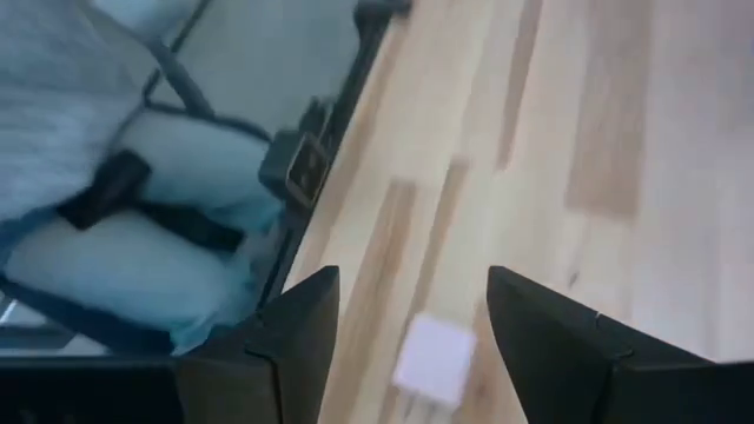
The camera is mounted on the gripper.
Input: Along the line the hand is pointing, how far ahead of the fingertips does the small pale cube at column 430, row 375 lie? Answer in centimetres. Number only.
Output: 7.9
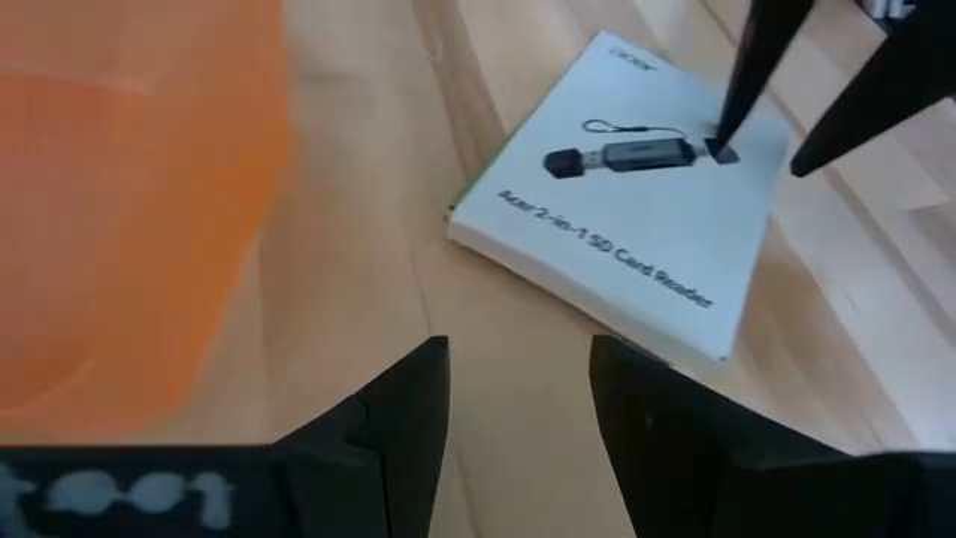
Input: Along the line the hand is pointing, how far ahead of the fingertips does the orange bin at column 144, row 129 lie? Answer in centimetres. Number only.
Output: 7.3
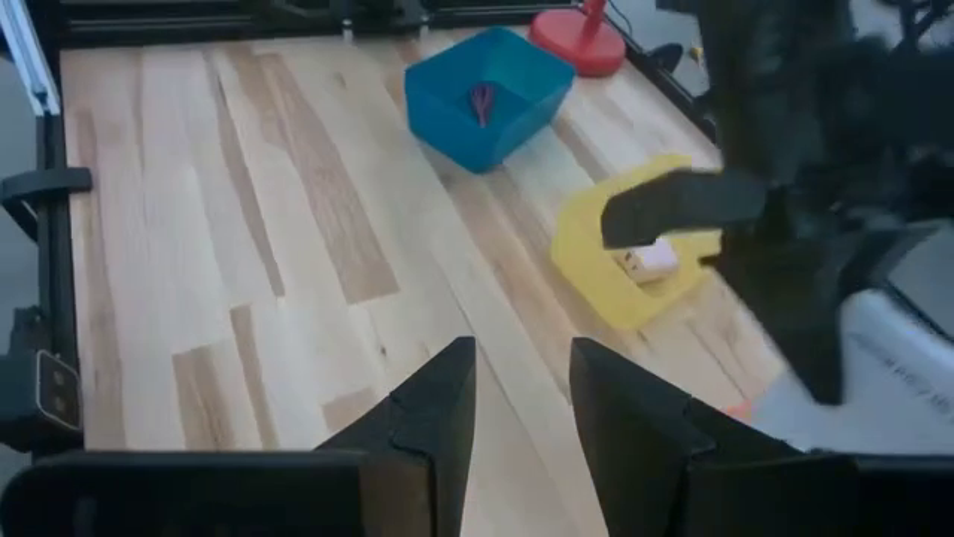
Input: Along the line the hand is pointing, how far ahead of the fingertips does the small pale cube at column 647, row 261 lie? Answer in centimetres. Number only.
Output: 33.9
